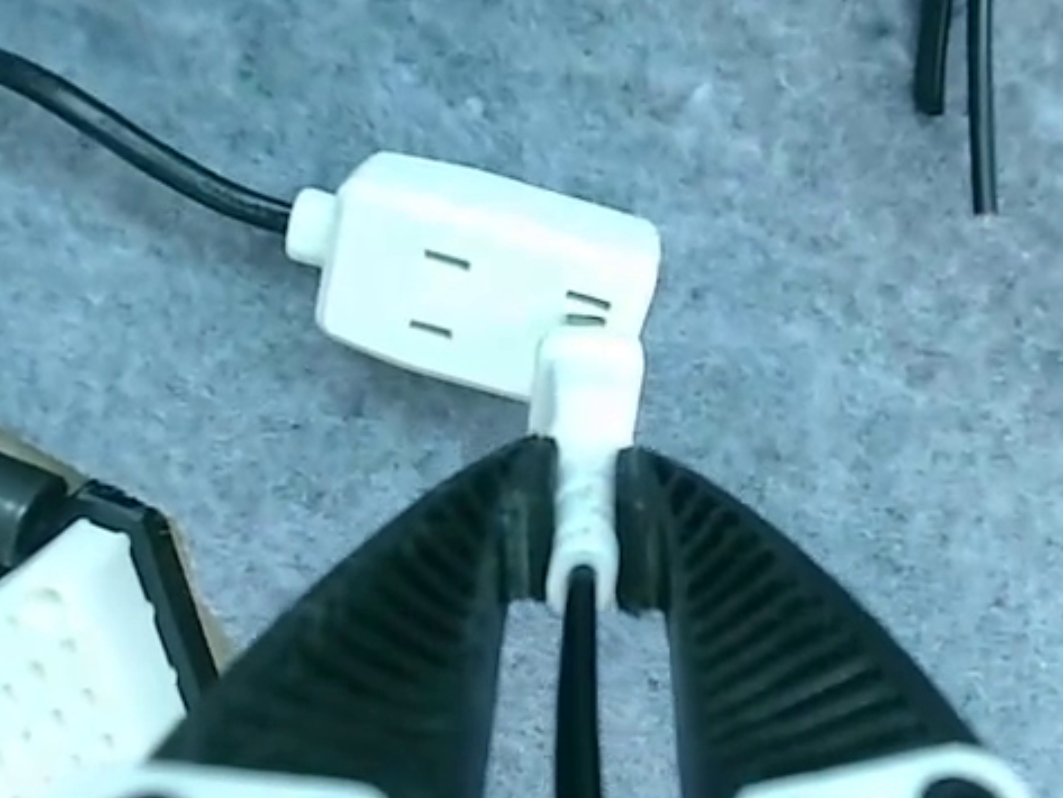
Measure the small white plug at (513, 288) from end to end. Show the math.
Physical span ~ 5.8 cm
Endpoints: (288, 226), (641, 324)
Span in the image = sqrt((641 - 288)**2 + (324 - 226)**2) = 366 px
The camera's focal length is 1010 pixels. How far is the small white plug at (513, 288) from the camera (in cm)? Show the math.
Depth = focal length * physical span / span in the image = 1010 * 5.8 / 366 = 16.0 cm
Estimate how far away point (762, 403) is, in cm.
17.8
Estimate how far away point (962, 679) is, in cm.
19.8
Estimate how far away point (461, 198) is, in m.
0.151
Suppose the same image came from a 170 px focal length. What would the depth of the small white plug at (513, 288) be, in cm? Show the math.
Depth = focal length * physical span / span in the image = 170 * 5.8 / 366 = 2.7 cm
